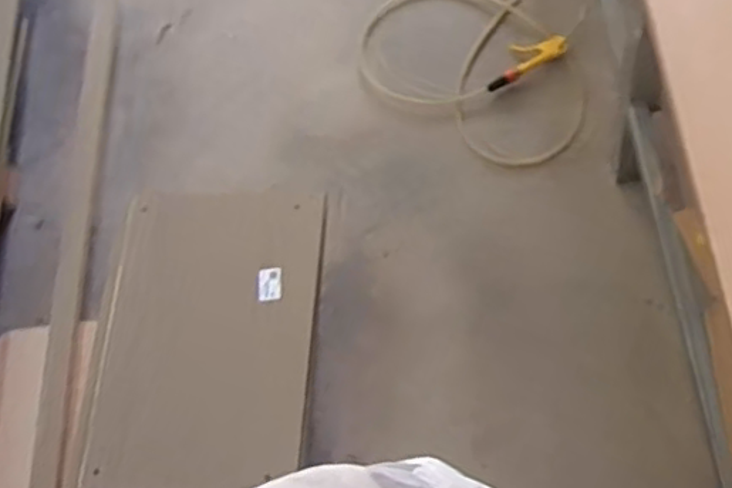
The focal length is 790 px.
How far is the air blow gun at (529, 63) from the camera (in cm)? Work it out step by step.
Edge pixels: (486, 86), (568, 42)
Actual size ≈ 20.6 cm
Apparent size = sqrt((568 - 486)^2 + (86 - 42)^2) = 93 px
Depth = focal length * actual size / apparent size = 790 * 20.6 / 93 = 175.0 cm
